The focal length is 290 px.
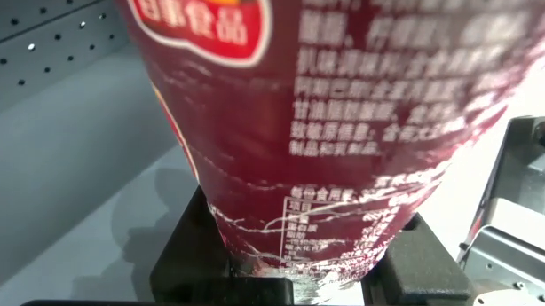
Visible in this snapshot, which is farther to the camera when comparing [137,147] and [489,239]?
[489,239]

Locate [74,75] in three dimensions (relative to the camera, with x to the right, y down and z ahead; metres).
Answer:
(-0.195, -0.076, 0.280)

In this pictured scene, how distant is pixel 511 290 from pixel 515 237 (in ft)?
0.20

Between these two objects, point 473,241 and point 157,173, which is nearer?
point 157,173

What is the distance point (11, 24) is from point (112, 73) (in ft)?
0.27

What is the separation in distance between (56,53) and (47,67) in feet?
0.05

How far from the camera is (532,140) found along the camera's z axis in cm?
44.4

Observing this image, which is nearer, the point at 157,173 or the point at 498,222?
the point at 157,173

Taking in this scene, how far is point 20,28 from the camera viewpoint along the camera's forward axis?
0.801ft

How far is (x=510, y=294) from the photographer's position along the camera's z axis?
324 mm

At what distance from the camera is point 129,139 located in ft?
0.81

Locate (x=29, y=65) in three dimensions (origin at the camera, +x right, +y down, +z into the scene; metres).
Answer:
(-0.223, -0.081, 0.261)

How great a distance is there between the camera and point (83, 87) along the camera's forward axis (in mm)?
274

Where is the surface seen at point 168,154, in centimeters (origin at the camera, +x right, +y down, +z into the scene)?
(-9.0, 0.2, 24.8)

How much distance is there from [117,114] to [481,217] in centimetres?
43.8

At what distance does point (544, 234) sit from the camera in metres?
0.34

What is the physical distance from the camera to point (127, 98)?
0.27 meters

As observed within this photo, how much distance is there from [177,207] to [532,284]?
0.40 meters

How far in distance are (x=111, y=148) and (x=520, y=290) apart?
457mm

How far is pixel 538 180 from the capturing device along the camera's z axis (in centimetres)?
39.6

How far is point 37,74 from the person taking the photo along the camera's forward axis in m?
0.27
